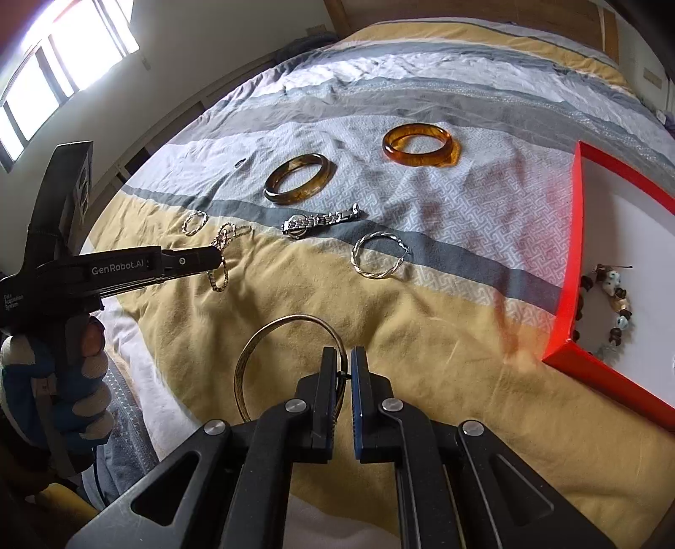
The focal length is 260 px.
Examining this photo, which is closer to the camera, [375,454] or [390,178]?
[375,454]

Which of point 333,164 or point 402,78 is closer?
point 333,164

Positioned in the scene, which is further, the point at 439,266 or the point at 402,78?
the point at 402,78

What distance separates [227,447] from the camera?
0.060 meters

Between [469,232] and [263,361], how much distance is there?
0.561 ft

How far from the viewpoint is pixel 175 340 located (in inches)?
7.49

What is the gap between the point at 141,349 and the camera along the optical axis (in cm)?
20.7

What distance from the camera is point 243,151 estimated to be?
356 mm

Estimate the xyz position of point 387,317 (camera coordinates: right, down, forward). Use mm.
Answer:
(27, 18, 156)

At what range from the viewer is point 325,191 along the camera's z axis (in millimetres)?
231

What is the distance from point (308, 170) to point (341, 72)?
522 millimetres

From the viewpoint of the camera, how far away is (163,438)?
0.142m

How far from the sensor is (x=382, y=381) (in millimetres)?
97

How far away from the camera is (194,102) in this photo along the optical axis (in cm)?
106.3

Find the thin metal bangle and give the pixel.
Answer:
(270,342)

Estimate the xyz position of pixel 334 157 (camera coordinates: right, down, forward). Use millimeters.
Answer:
(-10, -142, 259)

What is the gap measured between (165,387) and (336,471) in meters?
0.158

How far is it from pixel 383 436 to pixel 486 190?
0.672 ft

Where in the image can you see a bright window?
(51,80)
